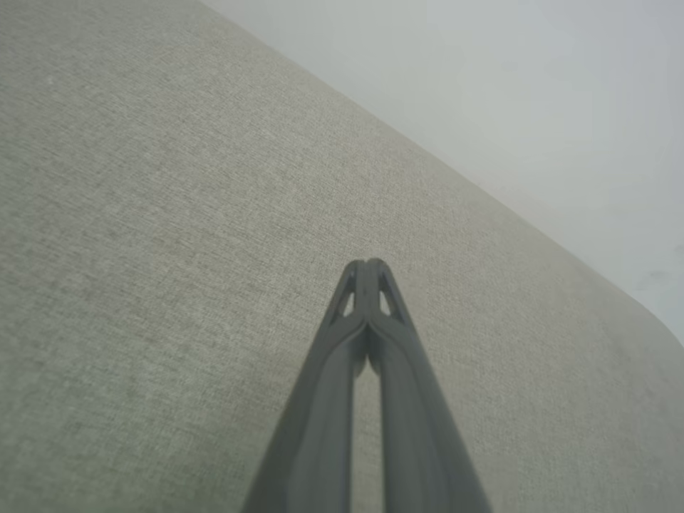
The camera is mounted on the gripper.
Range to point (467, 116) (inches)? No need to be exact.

22 in

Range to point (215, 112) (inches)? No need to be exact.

10 in

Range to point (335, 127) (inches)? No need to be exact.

13 in

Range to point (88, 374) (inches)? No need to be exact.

5 in

